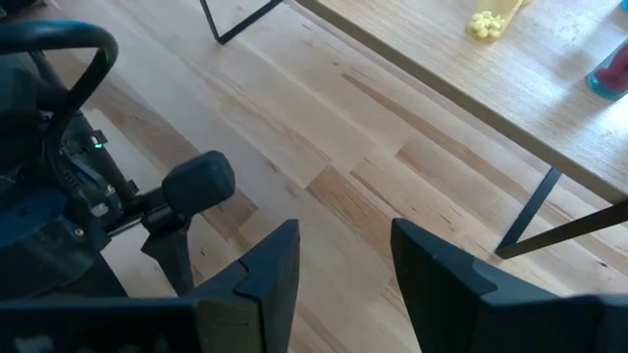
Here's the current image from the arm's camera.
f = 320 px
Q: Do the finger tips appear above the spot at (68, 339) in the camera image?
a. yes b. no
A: a
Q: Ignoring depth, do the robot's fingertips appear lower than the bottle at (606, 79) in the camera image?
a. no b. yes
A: b
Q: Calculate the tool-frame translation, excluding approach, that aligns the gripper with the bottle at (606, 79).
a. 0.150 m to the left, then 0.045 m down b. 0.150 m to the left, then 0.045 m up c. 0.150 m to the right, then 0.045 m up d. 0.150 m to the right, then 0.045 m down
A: c
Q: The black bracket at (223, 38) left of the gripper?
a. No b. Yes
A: b
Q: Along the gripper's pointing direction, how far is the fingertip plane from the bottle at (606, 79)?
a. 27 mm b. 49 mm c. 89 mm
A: c
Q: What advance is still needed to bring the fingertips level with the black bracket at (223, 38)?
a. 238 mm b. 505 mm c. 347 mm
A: c
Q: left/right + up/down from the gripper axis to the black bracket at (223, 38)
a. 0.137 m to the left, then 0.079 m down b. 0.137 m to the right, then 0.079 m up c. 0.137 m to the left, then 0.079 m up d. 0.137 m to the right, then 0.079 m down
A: c
